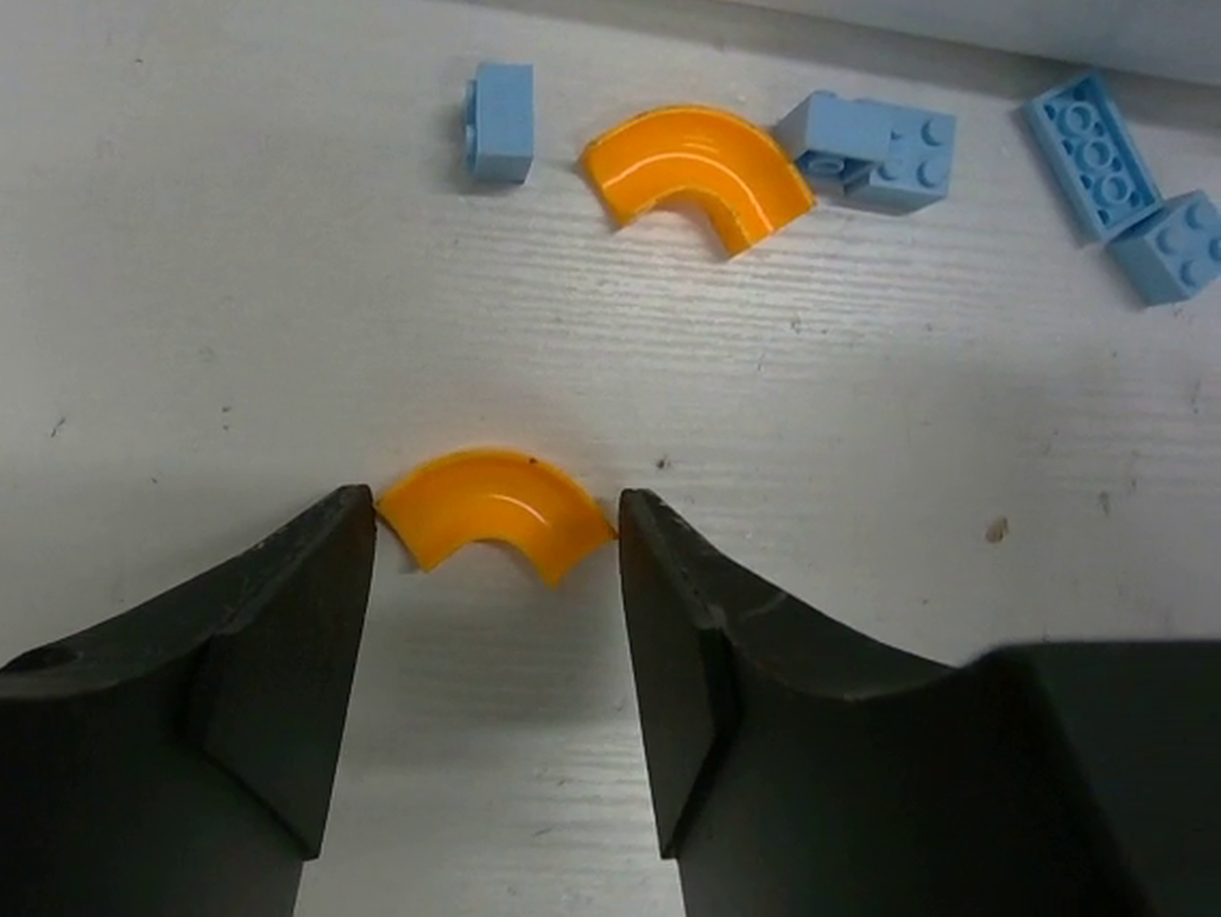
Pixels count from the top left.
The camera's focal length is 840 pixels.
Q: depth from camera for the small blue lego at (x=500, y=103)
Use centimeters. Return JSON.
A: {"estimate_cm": 14.2}
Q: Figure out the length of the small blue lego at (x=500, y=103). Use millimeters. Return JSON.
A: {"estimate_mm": 20}
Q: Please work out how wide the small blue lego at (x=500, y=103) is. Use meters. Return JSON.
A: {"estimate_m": 0.011}
